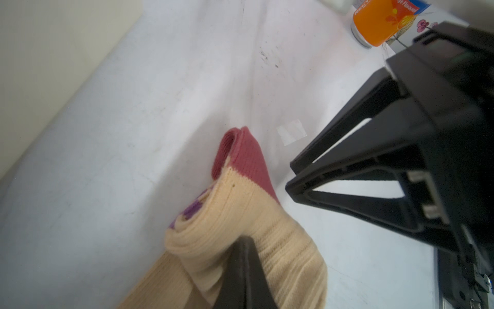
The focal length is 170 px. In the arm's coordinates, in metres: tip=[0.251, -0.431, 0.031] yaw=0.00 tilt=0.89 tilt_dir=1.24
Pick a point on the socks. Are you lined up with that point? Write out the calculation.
Socks: at (241, 203)
Where the gripper would land, going straight down: (230, 245)
Gap right in the picture ~ -0.008 m (measured parallel to the ground, though from here the point appears right of the landing spot)
Gap up in the picture ~ 0.022 m
Picture right, in the arm's axes = (cos(yaw), sin(yaw)) = (cos(0.00), sin(0.00)) = (1.000, 0.000)
Picture up, in the arm's axes = (-sin(yaw), cos(yaw)) = (0.000, 1.000)
Move = gap right * picture right + gap up * picture up = -0.008 * (1.000, 0.000) + 0.022 * (0.000, 1.000) = (-0.008, 0.022) m
New position = tip + move = (0.251, -0.431) + (-0.008, 0.022) = (0.243, -0.409) m
Length of the move = sqrt((-0.008)**2 + 0.022**2) = 0.023 m
Lined up (within 0.02 m)? 0.023 >= 0.02, so no
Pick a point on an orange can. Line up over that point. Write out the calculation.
Orange can: at (380, 21)
Where the gripper would land, going straight down: (230, 245)
Gap right in the picture ~ 0.206 m
Gap up in the picture ~ 0.262 m
Picture right, in the arm's axes = (cos(yaw), sin(yaw)) = (cos(0.00), sin(0.00)) = (1.000, 0.000)
Picture up, in the arm's axes = (-sin(yaw), cos(yaw)) = (0.000, 1.000)
Move = gap right * picture right + gap up * picture up = 0.206 * (1.000, 0.000) + 0.262 * (0.000, 1.000) = (0.206, 0.262) m
New position = tip + move = (0.251, -0.431) + (0.206, 0.262) = (0.457, -0.169) m
Length of the move = sqrt(0.206**2 + 0.262**2) = 0.333 m
Lined up before the move (within 0.02 m)? 0.333 >= 0.02, so no
